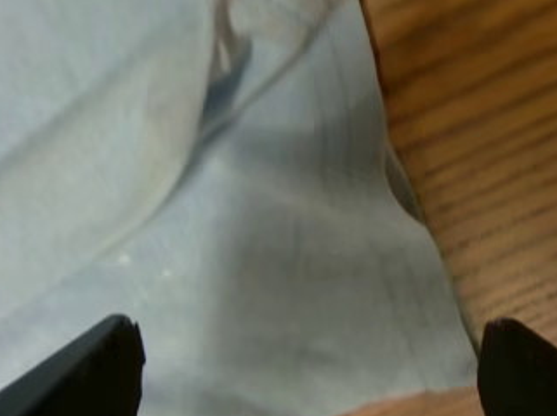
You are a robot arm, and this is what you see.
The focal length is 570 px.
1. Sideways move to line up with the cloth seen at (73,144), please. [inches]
left: 2.6
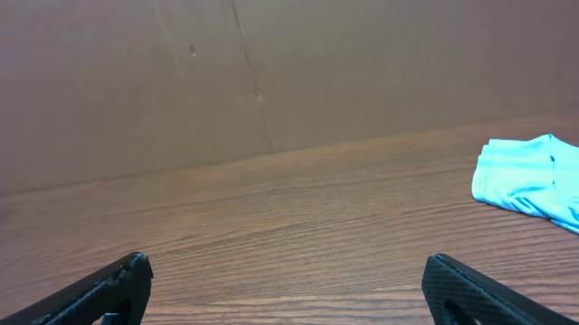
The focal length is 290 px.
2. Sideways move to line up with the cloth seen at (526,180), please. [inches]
right: 12.1
